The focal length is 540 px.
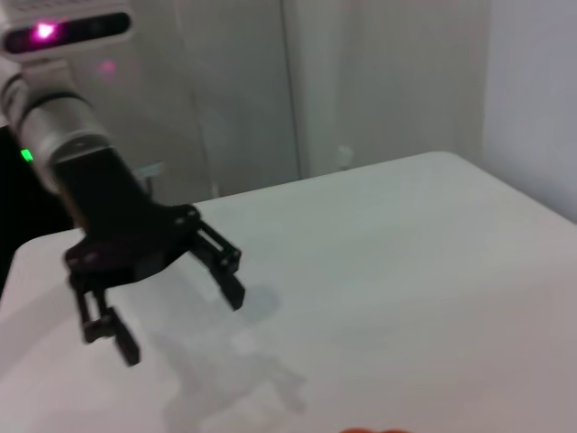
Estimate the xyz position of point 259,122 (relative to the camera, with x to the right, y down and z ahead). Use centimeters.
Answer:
(-12.3, -33.3, 190.2)

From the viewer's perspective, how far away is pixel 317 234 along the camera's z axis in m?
0.62

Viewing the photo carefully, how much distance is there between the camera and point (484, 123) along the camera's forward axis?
772 millimetres

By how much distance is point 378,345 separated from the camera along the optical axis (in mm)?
455

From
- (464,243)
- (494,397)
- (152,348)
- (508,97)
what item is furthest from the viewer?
(508,97)

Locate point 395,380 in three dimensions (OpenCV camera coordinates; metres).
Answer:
(0.077, 0.124, 0.419)

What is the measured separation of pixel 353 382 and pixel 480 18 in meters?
0.62

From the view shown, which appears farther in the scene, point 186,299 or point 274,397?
point 186,299

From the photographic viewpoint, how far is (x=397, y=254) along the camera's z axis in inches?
22.47

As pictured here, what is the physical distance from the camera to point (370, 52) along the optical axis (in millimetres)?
1208

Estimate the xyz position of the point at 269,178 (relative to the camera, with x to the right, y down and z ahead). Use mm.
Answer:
(-95, -148, 2021)

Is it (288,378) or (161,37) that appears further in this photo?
(161,37)

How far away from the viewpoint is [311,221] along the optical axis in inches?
25.43

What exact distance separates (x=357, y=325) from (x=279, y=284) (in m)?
0.10

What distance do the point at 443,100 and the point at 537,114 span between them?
1.043 feet

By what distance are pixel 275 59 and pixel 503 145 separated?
1.21 metres

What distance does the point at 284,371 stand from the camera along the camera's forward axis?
436 mm

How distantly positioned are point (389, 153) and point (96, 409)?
93.9 centimetres

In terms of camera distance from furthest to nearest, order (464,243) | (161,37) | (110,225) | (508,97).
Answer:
(161,37) > (508,97) > (464,243) > (110,225)

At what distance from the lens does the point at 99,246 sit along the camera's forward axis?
32.7cm

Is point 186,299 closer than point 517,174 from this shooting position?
Yes

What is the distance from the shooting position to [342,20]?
1.34 metres

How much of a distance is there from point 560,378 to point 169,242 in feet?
0.99
